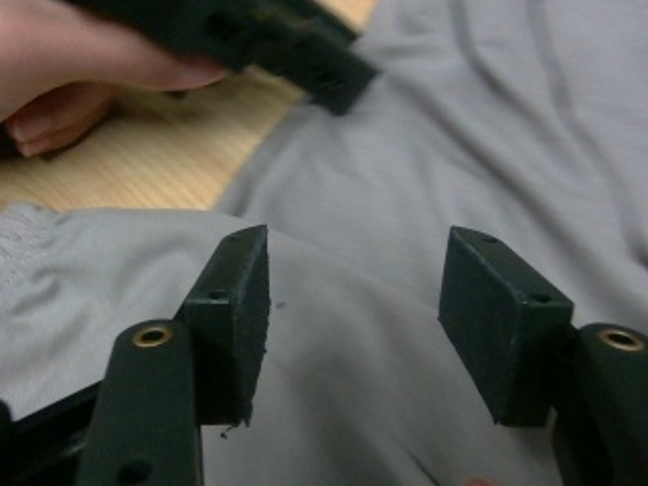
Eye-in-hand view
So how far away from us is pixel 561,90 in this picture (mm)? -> 216mm.
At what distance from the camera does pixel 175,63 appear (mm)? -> 153mm.
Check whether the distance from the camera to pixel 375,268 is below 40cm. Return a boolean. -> True
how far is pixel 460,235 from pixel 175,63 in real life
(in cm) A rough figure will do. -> 12cm.
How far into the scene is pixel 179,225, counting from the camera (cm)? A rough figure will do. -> 17cm.
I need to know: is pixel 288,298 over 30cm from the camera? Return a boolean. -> False
